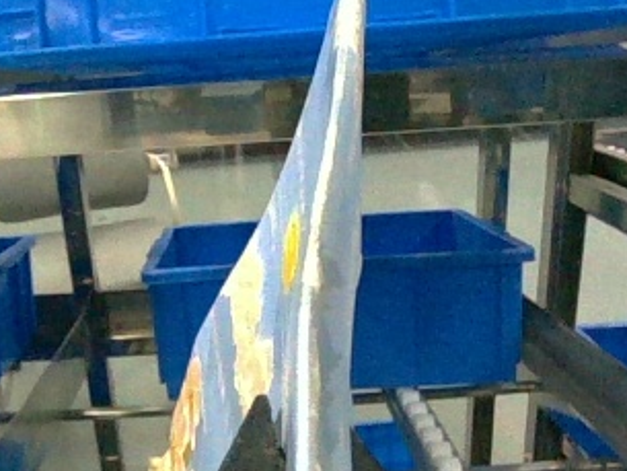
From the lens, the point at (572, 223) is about 1.281 m away.
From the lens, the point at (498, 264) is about 1.021 m away.
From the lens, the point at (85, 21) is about 0.435 m away.
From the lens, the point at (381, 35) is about 0.461 m away.
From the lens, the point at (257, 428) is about 0.085 m away.
